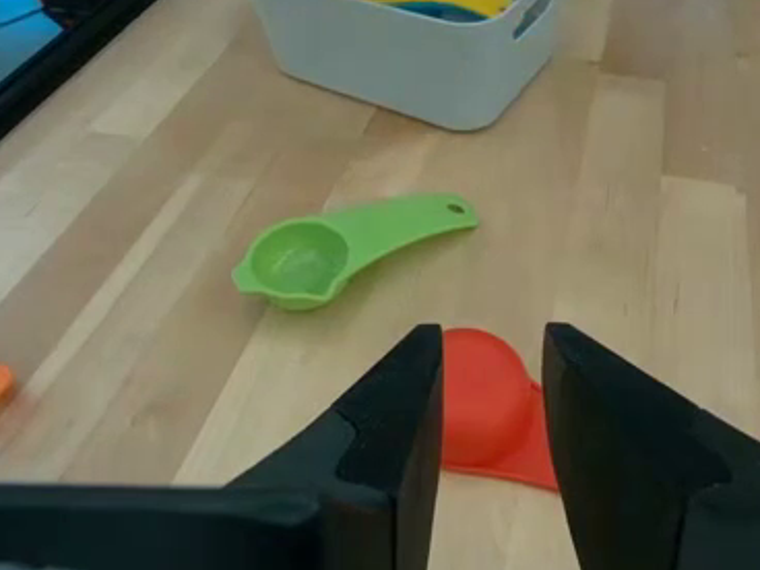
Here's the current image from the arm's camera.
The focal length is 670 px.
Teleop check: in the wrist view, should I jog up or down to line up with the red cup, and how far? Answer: 108 millimeters down
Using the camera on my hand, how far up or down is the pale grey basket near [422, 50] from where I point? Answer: 21 millimeters up
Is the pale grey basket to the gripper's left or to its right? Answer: left
